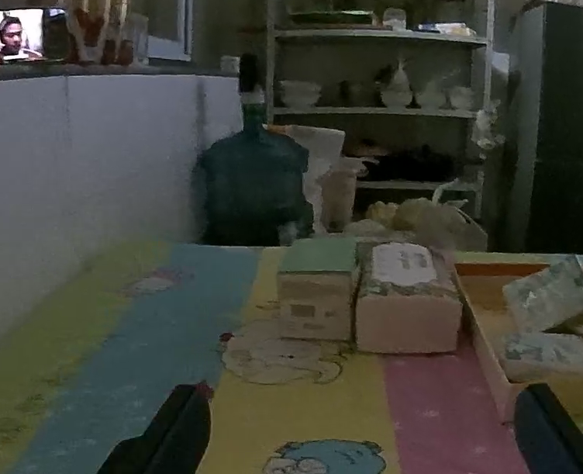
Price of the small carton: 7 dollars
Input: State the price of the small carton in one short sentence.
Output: The small carton costs 7 dollars.
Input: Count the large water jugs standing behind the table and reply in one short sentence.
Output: There is one large water jug.
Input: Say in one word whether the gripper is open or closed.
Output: Open
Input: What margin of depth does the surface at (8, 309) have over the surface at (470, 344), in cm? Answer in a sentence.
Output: I'd say 6.6 cm.
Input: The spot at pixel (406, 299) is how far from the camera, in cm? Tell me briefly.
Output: 36.7 cm or so.
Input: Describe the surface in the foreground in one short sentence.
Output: It is a flat surface with colourful stripes and cartoon animal pictures.
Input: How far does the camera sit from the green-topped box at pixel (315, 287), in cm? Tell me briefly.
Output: About 39.8 cm from the camera.
